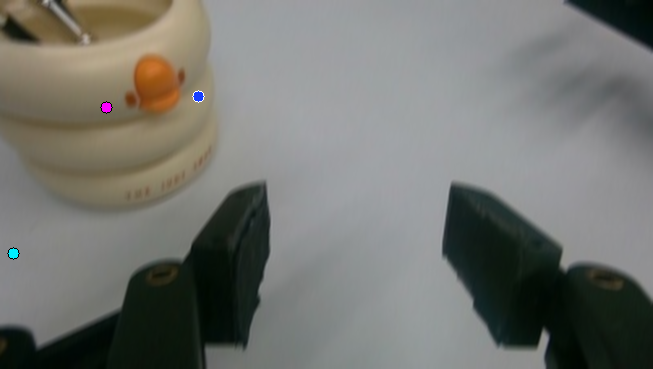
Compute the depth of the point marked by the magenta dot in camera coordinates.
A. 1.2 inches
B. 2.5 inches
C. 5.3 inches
C
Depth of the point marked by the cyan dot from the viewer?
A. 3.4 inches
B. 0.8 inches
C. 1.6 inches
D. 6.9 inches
D
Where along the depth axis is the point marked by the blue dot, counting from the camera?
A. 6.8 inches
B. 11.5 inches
A
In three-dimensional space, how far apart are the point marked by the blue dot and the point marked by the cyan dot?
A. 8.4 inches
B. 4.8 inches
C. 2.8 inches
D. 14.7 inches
B
